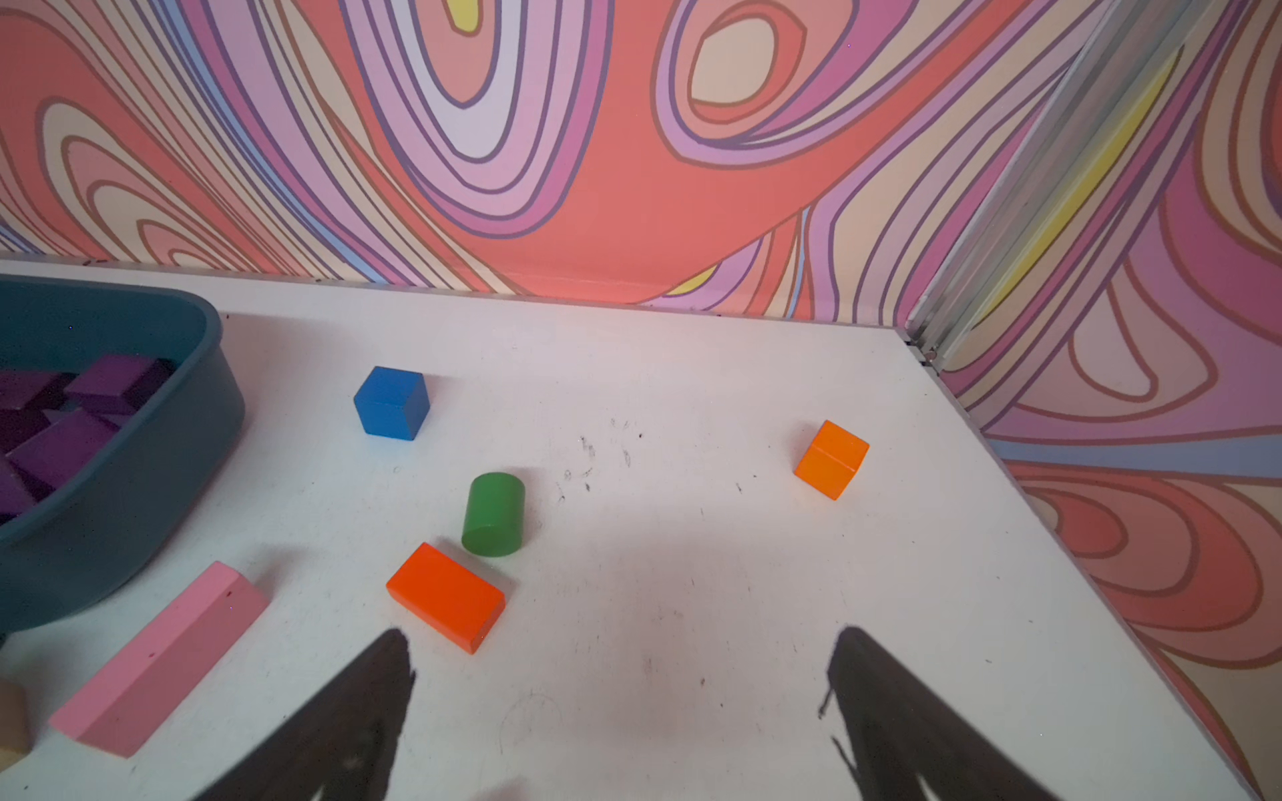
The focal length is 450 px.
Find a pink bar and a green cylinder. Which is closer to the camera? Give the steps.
Pink bar: pixel (157, 669), depth ≈ 17.1 cm
Green cylinder: pixel (496, 496), depth ≈ 23.2 cm
Compare the depths: 17.1 < 23.2
Answer: pink bar
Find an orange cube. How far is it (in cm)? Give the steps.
Location: (834, 454)
Edges: (815, 487), (849, 432)
Size in pixels = √((849 - 815)² + (487 - 432)²) = 65 px
Real size ≈ 4.0 cm
Distance = focal length × real size / size in pixels = 450 × 4.0 / 65 = 27.7 cm
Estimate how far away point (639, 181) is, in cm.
38.1
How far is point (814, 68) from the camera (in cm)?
33.4
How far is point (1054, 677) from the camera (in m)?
0.23
